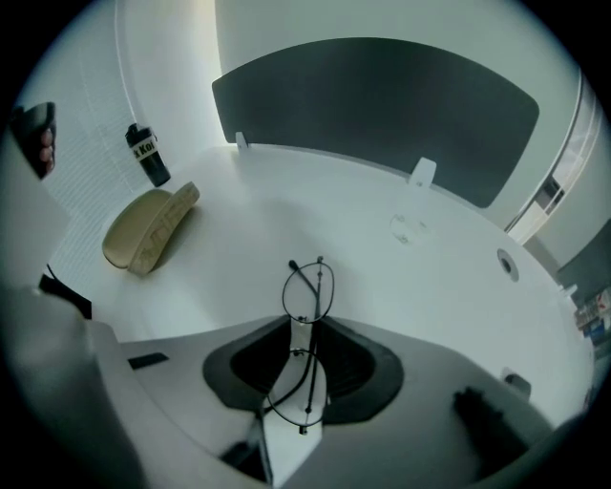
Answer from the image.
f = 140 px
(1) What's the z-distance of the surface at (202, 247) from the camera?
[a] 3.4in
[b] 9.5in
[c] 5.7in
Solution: [c] 5.7in
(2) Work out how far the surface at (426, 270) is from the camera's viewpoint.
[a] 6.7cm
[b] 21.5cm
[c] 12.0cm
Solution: [c] 12.0cm
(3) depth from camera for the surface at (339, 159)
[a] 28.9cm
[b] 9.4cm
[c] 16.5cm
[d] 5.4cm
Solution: [a] 28.9cm
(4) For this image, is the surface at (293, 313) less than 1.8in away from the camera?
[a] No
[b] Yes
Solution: [a] No
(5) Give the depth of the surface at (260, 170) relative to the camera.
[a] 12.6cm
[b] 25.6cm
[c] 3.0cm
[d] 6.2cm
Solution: [b] 25.6cm
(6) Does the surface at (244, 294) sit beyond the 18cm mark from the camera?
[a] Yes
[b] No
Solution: [b] No
